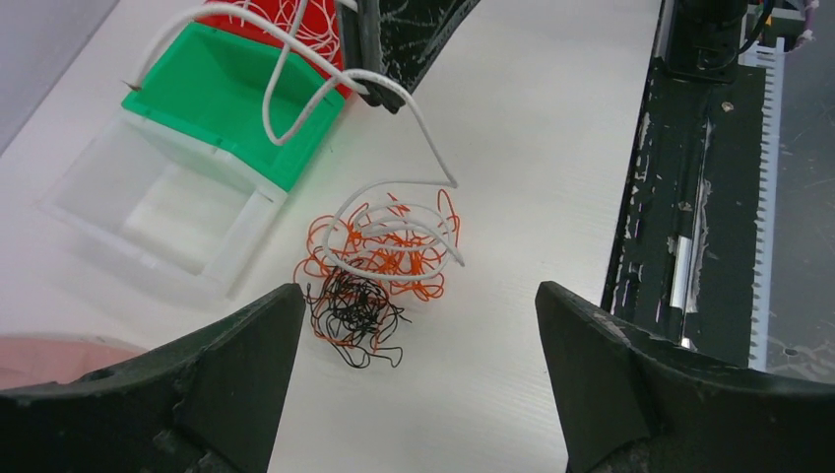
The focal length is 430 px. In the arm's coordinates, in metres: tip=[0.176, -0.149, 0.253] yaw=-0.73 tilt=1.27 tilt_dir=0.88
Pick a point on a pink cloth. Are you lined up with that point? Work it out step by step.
Pink cloth: at (38, 360)
Where the gripper would land if lowered straight down: (457, 362)
Gap right in the picture ≈ -0.369 m
Gap up in the picture ≈ 0.004 m
Picture right, in the arm's axes = (cos(yaw), sin(yaw)) = (cos(-0.73), sin(-0.73)) = (0.745, -0.667)
Picture up, in the arm's axes = (-sin(yaw), cos(yaw)) = (0.667, 0.745)
Move = gap right × picture right + gap up × picture up = -0.369 × (0.745, -0.667) + 0.004 × (0.667, 0.745) = (-0.272, 0.249) m
Target = tip + move = (0.176, -0.149) + (-0.272, 0.249) = (-0.096, 0.100) m
Distance to move = √((-0.272)² + 0.249²) = 0.369 m
Lined up (within 0.02 m)? 0.369 ≥ 0.02, so no
